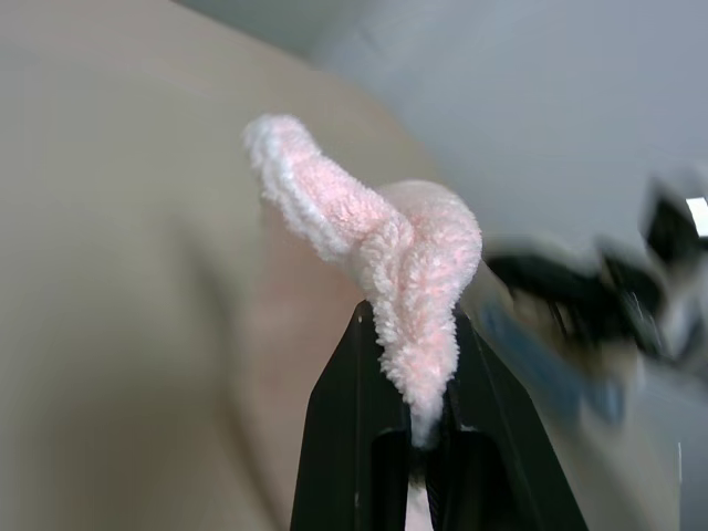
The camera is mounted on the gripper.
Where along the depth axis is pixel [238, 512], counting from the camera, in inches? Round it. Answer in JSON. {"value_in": 7}
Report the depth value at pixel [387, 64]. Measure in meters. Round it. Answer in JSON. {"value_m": 0.83}
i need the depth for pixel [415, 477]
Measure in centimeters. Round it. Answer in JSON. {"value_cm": 7}
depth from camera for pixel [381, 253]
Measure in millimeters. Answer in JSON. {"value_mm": 78}
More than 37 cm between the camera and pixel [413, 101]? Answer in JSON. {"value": true}
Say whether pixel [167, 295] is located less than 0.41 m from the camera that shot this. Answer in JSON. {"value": true}
